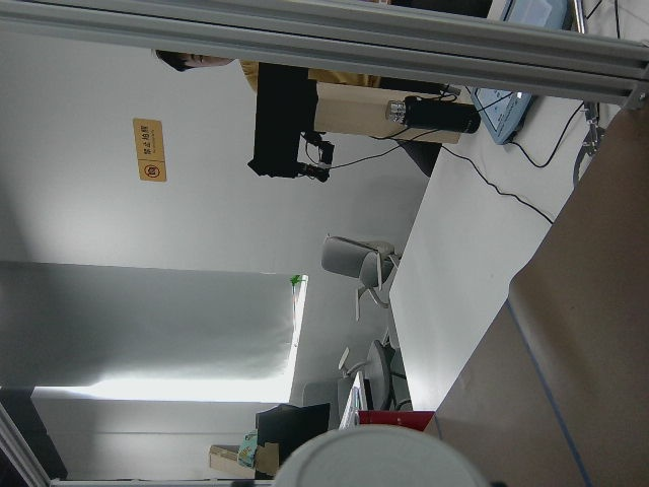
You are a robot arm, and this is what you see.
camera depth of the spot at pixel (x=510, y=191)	99.3 cm.
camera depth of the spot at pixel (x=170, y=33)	44.3 cm.
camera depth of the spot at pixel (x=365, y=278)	277.7 cm.
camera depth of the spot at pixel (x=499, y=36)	45.9 cm.
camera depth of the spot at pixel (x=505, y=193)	100.9 cm.
